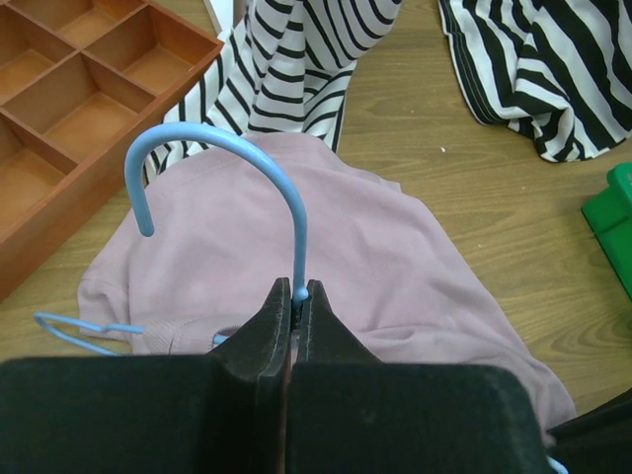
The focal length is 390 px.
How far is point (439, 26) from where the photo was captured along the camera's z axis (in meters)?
0.505

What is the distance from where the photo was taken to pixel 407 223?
1.101 ft

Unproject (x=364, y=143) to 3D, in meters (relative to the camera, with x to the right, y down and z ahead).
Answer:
(0.048, -0.102, 0.401)

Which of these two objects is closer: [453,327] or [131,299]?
[131,299]

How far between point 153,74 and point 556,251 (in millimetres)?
443

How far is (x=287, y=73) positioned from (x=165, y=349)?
21.7cm

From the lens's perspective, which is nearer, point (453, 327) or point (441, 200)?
point (453, 327)

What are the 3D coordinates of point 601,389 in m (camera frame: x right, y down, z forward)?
(0.248, 0.129, 0.335)

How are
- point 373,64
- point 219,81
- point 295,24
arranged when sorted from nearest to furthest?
point 295,24, point 219,81, point 373,64

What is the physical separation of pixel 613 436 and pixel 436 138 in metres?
0.306

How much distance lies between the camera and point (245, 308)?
1.006 ft

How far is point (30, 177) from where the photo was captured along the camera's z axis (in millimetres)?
320

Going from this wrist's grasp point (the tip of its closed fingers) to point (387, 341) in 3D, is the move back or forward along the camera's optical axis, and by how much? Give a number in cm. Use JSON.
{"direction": "forward", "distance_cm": 14.0}

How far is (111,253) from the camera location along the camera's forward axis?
298 millimetres

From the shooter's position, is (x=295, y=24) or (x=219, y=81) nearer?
(x=295, y=24)

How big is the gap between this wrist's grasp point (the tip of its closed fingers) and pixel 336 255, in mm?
184

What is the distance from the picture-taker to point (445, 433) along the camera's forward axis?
30mm

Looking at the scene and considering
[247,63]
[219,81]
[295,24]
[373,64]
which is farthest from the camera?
[373,64]

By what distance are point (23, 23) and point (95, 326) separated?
28.3cm

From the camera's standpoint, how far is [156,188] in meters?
0.302

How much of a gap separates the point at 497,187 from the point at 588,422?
24.1cm

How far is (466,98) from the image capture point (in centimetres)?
44.9

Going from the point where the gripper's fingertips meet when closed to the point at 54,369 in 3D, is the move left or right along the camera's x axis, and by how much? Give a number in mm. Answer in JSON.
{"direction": "left", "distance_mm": 17}

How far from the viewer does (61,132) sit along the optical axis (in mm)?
341

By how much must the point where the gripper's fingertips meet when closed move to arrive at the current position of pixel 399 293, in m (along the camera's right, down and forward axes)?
(0.072, 0.023, 0.164)

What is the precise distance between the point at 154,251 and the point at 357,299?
166 millimetres

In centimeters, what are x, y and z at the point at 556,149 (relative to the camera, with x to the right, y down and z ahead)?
(26.5, -10.3, 42.6)
